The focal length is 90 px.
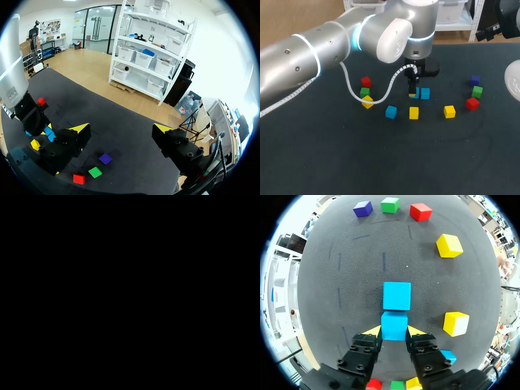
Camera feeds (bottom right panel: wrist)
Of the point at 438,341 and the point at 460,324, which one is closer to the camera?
the point at 460,324

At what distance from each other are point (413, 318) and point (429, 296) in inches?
1.58

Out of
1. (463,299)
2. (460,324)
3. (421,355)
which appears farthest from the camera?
(463,299)

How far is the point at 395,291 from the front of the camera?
90mm

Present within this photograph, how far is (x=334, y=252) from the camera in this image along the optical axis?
0.126 metres

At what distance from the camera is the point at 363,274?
12.3 cm

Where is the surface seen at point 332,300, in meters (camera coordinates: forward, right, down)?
(0.127, -0.111, 0.011)

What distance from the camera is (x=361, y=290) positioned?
124mm

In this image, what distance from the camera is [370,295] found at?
123mm

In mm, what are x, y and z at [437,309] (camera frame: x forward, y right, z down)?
(118, 67, 23)

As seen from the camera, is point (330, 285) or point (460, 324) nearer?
point (460, 324)

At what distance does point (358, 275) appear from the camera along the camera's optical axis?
124 mm

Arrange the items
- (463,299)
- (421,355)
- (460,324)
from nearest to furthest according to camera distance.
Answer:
(421,355)
(460,324)
(463,299)

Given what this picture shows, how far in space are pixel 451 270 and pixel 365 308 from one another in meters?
0.152

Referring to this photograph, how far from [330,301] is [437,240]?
0.741 feet

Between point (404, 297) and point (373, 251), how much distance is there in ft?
0.294

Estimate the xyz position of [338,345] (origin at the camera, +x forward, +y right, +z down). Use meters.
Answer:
(0.129, -0.118, 0.109)

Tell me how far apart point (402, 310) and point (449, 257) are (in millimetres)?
119

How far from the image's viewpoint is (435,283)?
118 mm

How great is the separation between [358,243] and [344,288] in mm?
82

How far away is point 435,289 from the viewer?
0.118 metres

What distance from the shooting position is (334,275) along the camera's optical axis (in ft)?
0.415

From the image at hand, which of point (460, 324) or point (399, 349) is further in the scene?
point (399, 349)
